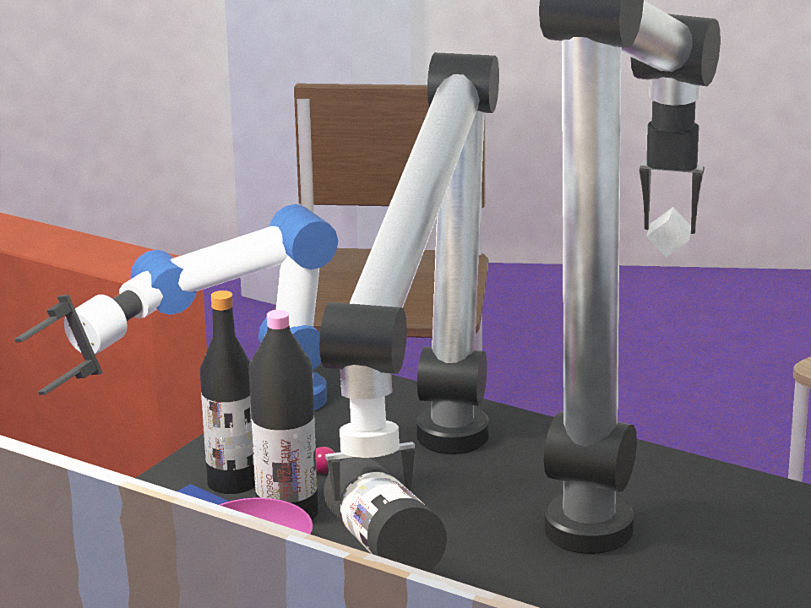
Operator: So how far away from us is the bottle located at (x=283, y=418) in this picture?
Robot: Approx. 2.61 m
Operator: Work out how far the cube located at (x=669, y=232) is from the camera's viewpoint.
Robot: Approx. 2.78 m
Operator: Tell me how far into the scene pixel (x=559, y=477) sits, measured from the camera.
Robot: Approx. 2.60 m
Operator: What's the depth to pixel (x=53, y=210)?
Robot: Approx. 5.50 m
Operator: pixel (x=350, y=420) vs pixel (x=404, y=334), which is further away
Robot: Pixel (x=350, y=420)
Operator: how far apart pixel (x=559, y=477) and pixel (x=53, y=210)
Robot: Approx. 3.19 m
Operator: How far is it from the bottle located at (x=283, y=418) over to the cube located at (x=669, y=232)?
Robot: Approx. 0.64 m
